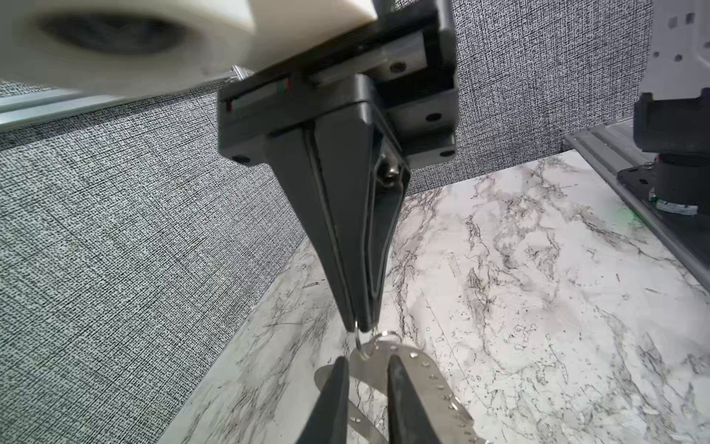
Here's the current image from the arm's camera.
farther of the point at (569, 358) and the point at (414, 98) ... The point at (569, 358).
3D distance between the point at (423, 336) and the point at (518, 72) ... 56 cm.
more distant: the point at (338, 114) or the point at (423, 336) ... The point at (423, 336).
